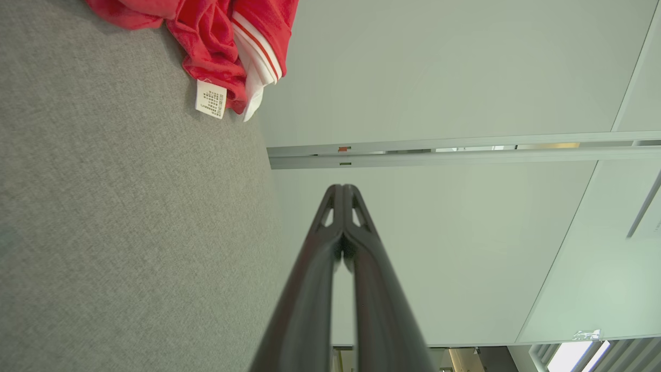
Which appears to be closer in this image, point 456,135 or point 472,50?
point 472,50

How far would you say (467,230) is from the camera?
90.3cm

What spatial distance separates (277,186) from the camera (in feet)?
2.772

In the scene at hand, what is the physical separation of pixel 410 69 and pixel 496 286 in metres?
0.925

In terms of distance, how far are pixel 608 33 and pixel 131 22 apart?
0.920m

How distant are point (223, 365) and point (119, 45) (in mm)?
300

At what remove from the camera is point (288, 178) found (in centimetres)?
83.3

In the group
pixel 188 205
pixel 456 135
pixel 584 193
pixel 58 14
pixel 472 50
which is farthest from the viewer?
pixel 584 193

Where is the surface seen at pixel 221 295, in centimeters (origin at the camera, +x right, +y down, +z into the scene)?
(-11.3, 11.3, 27.5)

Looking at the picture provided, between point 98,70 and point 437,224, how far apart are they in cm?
92.3

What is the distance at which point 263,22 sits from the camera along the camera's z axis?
255mm

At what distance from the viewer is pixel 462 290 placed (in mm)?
1060

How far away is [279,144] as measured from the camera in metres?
0.772

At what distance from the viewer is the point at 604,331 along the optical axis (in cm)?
120.0

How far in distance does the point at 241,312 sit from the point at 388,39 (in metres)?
0.631

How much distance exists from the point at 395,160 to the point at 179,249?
0.661 m

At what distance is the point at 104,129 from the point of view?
153mm

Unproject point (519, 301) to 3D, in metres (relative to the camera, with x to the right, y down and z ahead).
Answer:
(0.792, 0.485, 1.080)

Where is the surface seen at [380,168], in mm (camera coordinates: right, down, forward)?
(152, -55, 796)

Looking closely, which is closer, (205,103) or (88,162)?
(88,162)

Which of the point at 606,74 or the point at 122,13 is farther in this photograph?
the point at 606,74

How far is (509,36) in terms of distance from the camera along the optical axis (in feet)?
1.932

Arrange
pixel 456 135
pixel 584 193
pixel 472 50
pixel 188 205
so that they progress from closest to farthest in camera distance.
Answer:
pixel 188 205 < pixel 472 50 < pixel 456 135 < pixel 584 193
